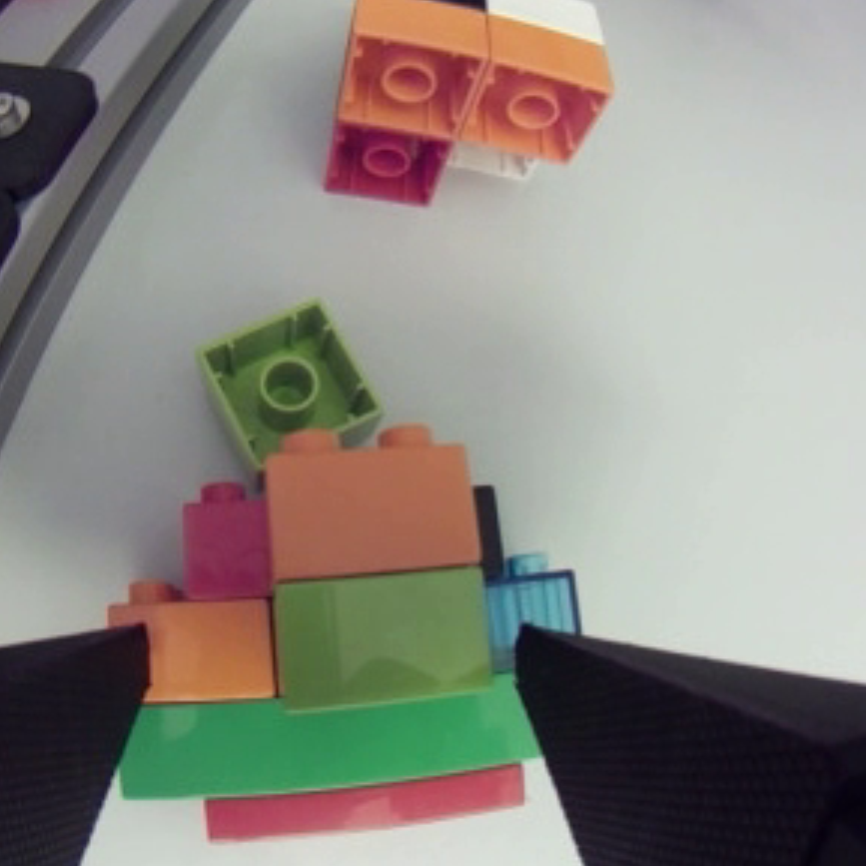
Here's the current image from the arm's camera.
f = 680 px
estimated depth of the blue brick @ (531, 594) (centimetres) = 14
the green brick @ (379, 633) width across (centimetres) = 2
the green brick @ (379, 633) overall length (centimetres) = 3
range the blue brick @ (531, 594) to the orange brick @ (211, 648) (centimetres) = 7
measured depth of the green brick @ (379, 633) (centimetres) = 10
